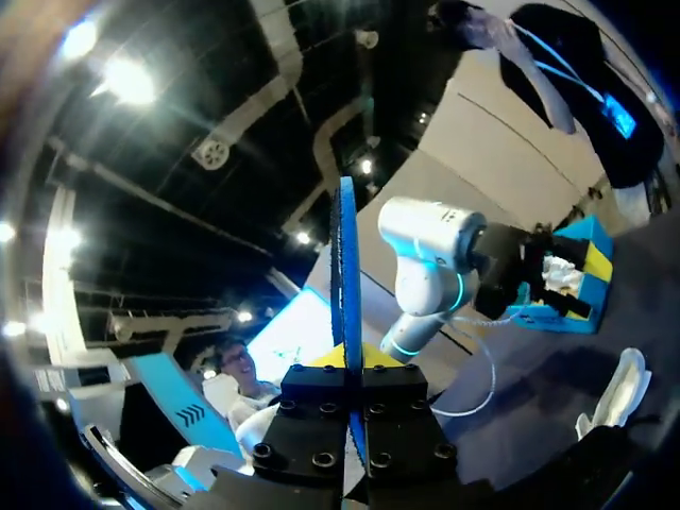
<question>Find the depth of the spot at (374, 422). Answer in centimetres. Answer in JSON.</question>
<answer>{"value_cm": 6.1}</answer>
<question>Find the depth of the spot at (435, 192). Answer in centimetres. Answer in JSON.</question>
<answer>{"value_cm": 212.6}</answer>
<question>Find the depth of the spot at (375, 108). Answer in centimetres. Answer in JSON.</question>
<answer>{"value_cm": 468.7}</answer>
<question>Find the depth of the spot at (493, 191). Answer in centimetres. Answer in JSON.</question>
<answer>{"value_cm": 196.4}</answer>
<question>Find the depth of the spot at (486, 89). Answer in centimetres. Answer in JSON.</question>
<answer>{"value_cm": 135.7}</answer>
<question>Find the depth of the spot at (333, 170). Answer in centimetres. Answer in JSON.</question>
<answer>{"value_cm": 541.9}</answer>
